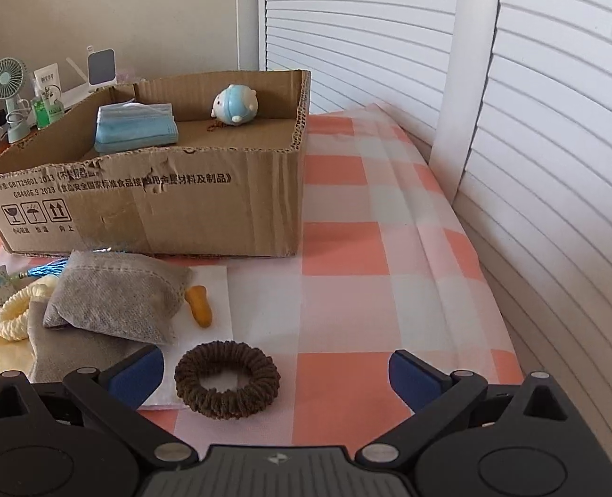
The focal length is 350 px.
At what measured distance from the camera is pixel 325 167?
32.4cm

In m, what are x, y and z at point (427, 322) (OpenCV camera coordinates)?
(0.070, 0.042, 0.191)

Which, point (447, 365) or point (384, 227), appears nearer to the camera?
point (447, 365)

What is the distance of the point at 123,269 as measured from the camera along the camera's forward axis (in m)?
0.18

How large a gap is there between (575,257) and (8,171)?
0.47m

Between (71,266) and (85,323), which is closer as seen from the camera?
(85,323)

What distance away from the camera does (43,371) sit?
124 millimetres

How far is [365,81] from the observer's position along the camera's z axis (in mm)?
506

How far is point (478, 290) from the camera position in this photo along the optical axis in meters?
0.21

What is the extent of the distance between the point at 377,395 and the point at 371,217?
0.14 meters

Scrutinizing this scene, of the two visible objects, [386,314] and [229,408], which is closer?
[229,408]

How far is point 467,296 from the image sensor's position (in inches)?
8.16

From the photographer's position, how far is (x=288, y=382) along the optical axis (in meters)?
0.16

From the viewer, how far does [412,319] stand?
0.19m

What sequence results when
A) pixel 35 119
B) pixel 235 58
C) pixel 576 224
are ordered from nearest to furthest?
pixel 576 224 → pixel 35 119 → pixel 235 58

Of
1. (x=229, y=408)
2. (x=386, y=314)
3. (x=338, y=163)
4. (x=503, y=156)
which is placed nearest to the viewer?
(x=229, y=408)

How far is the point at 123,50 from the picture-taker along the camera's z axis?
755mm

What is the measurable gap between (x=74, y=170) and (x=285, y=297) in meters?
0.15

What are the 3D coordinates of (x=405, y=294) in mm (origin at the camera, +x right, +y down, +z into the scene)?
(61, 27, 207)

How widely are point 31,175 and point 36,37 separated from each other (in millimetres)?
860

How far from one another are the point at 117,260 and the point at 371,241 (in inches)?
6.60

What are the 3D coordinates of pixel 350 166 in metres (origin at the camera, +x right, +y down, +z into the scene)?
(0.043, -0.078, 0.329)

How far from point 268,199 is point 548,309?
26.0 centimetres
